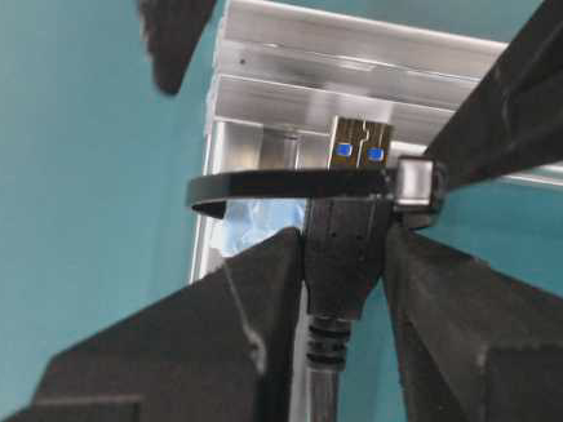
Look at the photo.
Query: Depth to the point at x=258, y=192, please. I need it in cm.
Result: The depth is 15.8 centimeters.
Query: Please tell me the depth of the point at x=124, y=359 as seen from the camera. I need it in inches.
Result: 3.1 inches.
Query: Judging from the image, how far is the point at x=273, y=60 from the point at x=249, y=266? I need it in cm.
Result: Roughly 8.6 centimeters in a straight line.
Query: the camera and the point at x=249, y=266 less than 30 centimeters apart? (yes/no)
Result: Yes
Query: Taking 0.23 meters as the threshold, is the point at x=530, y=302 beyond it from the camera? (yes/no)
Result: No
